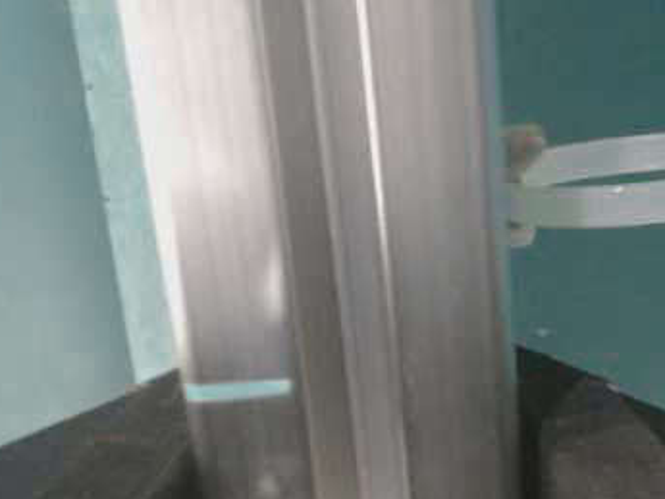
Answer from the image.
**Question:** What's the depth to the surface at column 274, row 378?
1) 114mm
2) 190mm
**Answer:** 1

**Question:** Can you tell how far the surface at column 664, row 253 is from the camera?
1) 386mm
2) 225mm
3) 1131mm
4) 661mm
**Answer:** 2

**Question:** What's the range from the camera to the surface at column 326, row 212?
1) 530mm
2) 111mm
3) 242mm
**Answer:** 2

**Question:** Which has more distance from the camera: the surface at column 251, row 474 or the surface at column 45, row 91?
1) the surface at column 45, row 91
2) the surface at column 251, row 474
**Answer:** 1

**Question:** From this vantage point, how far off is the surface at column 586, row 128?
1) 65mm
2) 146mm
3) 217mm
4) 97mm
**Answer:** 3

**Question:** How far does the surface at column 251, row 474 sit from the surface at column 326, row 212?
1) 6mm
2) 13mm
3) 26mm
**Answer:** 3

**Question:** Let me know the depth of the surface at column 245, row 236.
1) 111mm
2) 66mm
3) 23mm
4) 39mm
**Answer:** 1

